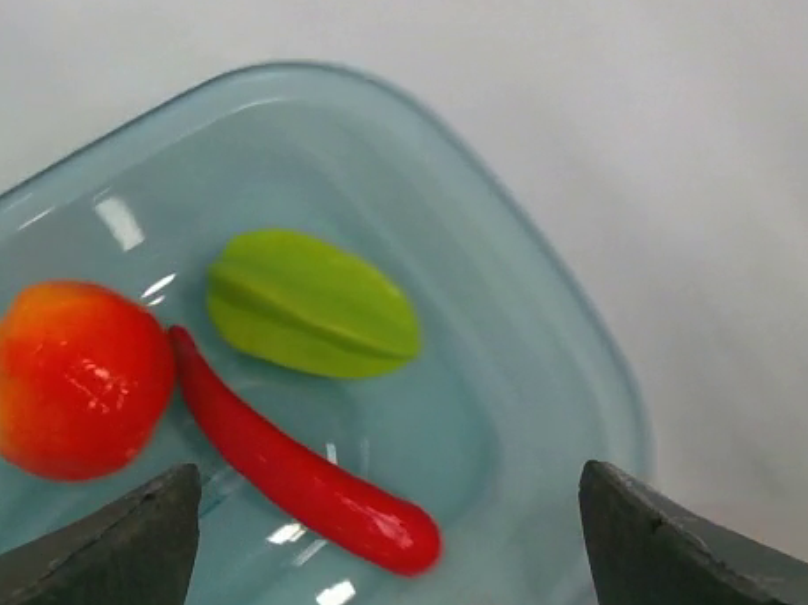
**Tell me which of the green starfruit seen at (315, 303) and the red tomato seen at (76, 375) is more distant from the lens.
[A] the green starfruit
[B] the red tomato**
[A] the green starfruit

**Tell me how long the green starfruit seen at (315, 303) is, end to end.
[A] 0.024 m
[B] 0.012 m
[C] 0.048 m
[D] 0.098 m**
[D] 0.098 m

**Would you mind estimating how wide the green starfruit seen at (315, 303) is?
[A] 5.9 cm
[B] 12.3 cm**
[A] 5.9 cm

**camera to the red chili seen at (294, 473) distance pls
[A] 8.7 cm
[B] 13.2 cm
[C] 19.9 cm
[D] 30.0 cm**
[D] 30.0 cm

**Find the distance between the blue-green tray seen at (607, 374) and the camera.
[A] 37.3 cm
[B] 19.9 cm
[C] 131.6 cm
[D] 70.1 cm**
[A] 37.3 cm

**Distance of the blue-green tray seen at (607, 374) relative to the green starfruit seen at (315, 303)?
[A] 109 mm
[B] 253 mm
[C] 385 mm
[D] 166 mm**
[D] 166 mm

